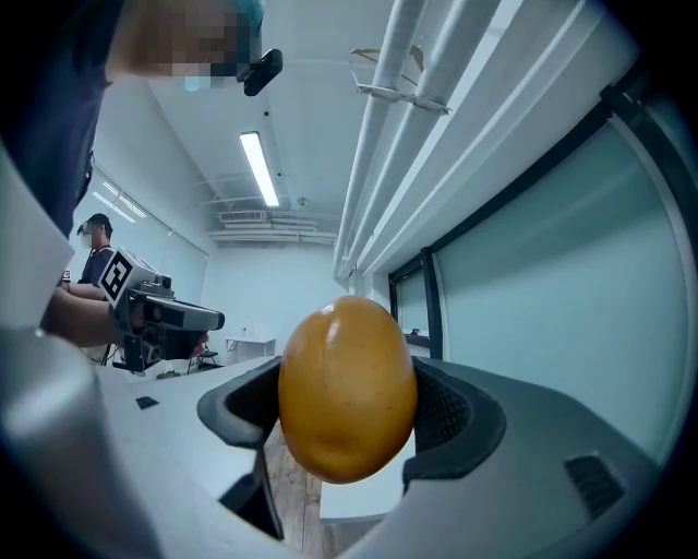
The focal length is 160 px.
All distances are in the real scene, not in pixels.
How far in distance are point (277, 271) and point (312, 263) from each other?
79.0 cm

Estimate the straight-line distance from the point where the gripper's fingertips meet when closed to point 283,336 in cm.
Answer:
345.0

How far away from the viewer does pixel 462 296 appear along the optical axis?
1.166 m

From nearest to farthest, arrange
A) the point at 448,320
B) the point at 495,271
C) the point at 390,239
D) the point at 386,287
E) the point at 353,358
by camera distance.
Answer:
the point at 353,358, the point at 495,271, the point at 448,320, the point at 390,239, the point at 386,287

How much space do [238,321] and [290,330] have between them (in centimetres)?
113.0

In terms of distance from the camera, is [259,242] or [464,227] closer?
[464,227]

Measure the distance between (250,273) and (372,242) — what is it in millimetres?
2781

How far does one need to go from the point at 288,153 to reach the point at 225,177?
53.25 inches

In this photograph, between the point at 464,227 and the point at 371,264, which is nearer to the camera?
the point at 464,227

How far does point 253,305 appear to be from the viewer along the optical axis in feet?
10.306

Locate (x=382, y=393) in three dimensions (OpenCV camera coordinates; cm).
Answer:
(1.6, 5.4, 6.6)

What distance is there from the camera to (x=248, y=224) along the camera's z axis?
9.737 ft

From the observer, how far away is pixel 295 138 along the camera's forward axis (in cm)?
180.4

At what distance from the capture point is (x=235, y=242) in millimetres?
3450

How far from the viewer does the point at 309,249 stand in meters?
3.732

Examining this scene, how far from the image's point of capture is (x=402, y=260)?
1.945 meters

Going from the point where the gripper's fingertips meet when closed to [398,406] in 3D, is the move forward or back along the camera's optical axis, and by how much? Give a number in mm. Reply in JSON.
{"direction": "back", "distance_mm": 39}

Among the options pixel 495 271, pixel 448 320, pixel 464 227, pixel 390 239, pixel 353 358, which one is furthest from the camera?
pixel 390 239

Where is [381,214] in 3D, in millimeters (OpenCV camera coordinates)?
(286, -547, 1387)

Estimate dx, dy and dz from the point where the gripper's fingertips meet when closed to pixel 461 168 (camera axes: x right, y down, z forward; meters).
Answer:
(0.639, -0.656, 0.610)

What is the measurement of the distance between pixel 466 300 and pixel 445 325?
33.6 centimetres

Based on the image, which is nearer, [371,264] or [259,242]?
[371,264]

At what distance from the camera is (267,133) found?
1681 mm

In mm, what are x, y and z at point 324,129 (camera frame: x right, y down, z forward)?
(-314, -1910, 1708)

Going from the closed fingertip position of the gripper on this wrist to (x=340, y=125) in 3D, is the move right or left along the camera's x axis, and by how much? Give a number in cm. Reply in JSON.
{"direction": "left", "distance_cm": 9.2}

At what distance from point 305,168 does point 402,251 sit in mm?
2054

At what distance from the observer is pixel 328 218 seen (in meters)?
3.409
